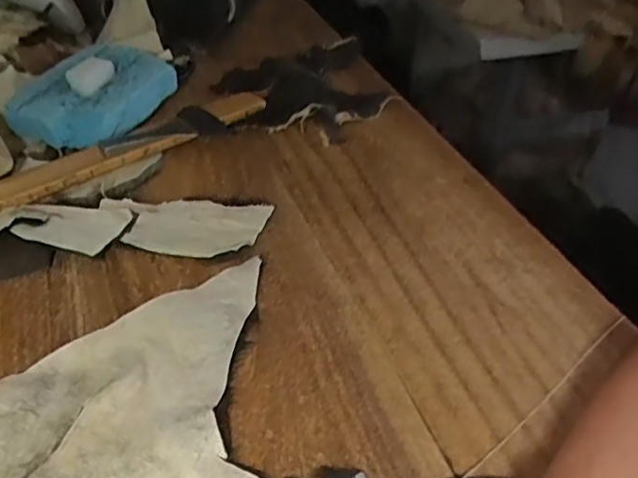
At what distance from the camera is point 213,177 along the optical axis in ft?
2.16

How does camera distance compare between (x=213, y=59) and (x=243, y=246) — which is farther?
(x=213, y=59)

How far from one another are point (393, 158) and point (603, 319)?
0.918 feet

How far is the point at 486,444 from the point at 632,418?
134 mm

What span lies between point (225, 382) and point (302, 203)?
230 mm

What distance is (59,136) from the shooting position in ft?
2.20

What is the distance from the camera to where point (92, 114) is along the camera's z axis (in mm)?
666

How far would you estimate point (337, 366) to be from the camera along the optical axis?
1.514 feet

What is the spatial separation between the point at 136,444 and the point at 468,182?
42.2cm

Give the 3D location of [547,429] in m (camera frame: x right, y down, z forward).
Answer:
(0.163, 0.135, 0.416)

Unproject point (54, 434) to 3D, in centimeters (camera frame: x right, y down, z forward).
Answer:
(-18.3, 13.4, 41.0)

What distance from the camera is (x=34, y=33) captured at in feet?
2.81

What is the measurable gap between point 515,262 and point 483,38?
1.03m

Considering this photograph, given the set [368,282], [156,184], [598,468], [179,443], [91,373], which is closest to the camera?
[598,468]

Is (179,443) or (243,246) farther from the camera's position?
(243,246)

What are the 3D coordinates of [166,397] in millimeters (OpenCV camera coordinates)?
(-111, 115, 431)

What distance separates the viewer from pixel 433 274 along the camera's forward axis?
0.54 metres

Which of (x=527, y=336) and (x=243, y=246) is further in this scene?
(x=243, y=246)

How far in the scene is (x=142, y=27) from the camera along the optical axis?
83.7 cm

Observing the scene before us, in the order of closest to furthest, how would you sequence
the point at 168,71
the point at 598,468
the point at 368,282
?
the point at 598,468 < the point at 368,282 < the point at 168,71

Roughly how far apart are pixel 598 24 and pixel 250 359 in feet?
4.60

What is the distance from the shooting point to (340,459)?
400mm

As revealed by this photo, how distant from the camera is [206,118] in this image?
0.70 meters
